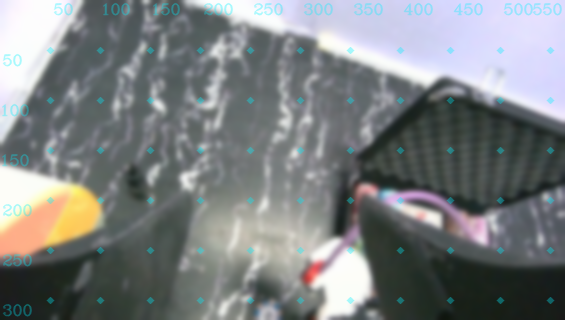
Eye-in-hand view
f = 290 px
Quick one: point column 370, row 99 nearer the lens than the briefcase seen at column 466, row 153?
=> Nope
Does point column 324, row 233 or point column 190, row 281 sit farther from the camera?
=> Point column 324, row 233
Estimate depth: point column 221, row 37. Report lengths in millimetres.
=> 553 mm
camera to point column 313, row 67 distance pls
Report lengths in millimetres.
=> 590 mm
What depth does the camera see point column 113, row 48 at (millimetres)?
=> 487 mm
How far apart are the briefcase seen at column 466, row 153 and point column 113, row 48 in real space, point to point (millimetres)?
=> 595 mm
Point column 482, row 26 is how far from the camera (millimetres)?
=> 540 mm
